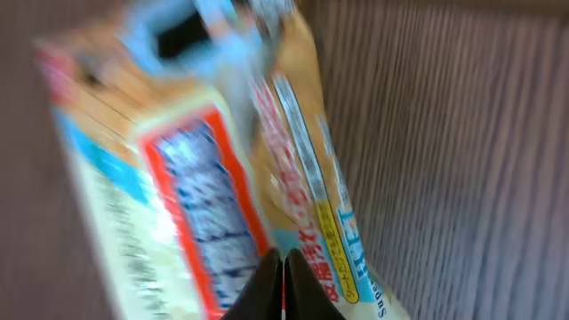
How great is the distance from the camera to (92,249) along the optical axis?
159 mm

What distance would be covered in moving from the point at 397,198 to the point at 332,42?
0.090 metres

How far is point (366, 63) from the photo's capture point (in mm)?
154

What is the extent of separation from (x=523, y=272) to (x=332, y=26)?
0.160 meters

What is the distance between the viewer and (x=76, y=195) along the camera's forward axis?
162 millimetres

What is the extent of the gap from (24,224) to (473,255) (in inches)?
9.67

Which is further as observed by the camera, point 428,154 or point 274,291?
point 428,154

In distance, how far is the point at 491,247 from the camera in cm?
14.4

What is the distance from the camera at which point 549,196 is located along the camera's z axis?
0.144 meters

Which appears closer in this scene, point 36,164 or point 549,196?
point 549,196

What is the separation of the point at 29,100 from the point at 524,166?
0.276 metres

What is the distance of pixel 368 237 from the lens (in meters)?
0.149

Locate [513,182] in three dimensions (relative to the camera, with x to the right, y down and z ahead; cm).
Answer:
(11.8, 1.2, 14.5)

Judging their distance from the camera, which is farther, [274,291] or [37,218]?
[37,218]

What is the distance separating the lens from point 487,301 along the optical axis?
0.469 feet

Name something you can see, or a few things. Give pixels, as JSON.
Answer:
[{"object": "packet", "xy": [222, 178]}]

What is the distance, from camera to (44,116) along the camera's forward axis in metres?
0.167

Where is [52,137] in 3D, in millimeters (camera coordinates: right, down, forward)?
(-133, -13, 166)
